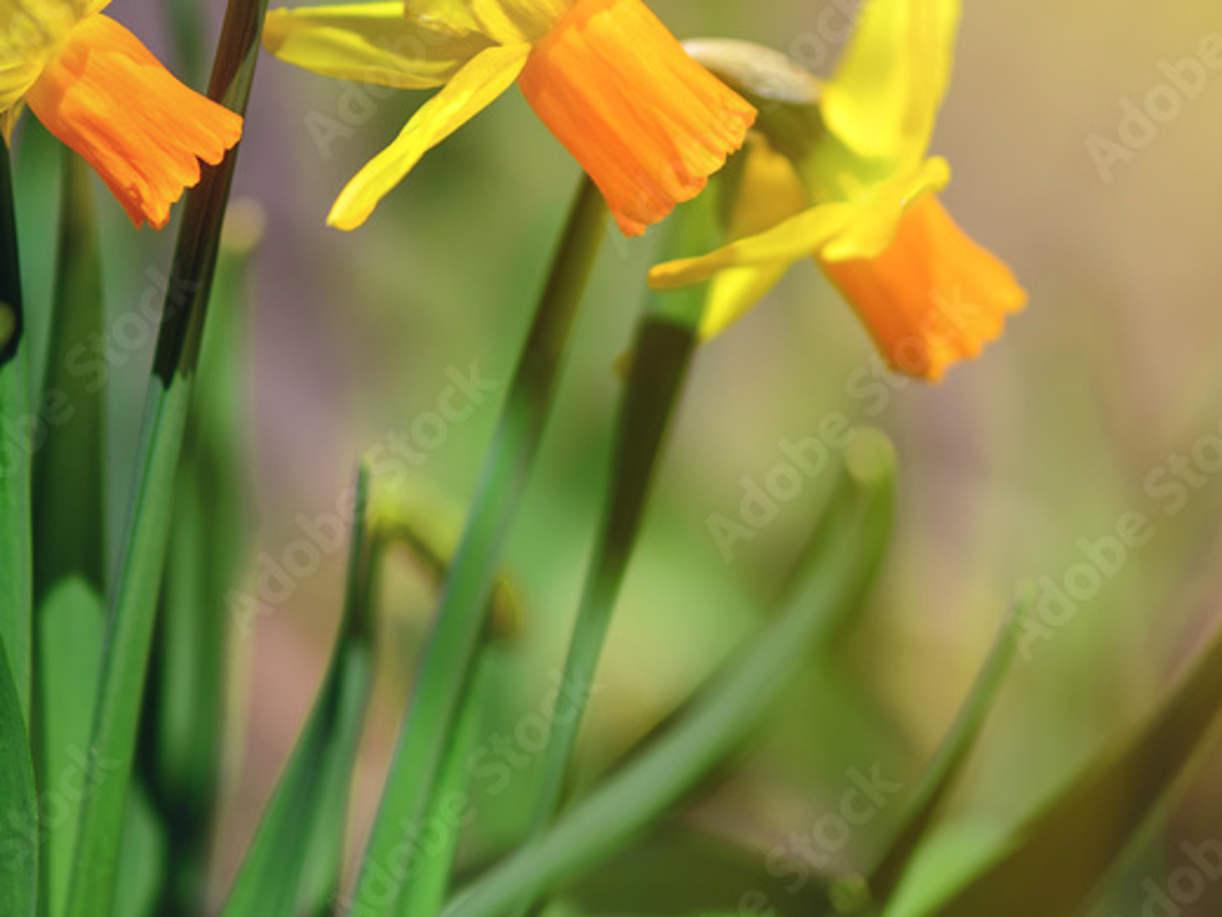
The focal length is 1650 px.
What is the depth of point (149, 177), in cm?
16.7
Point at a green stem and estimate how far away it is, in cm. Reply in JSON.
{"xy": [156, 494], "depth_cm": 18.7}
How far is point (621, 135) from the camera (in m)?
0.174
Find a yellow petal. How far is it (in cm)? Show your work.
Pixel: (814, 233)
Edge pixels: (654, 285), (945, 184)
Span in pixels = √((945 - 654)² + (285 - 184)²) = 308 px
Physical span ≈ 3.5 cm
Distance = focal length × physical span / span in pixels = 1650 × 3.5 / 308 = 18.8 cm
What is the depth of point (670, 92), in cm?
17.5
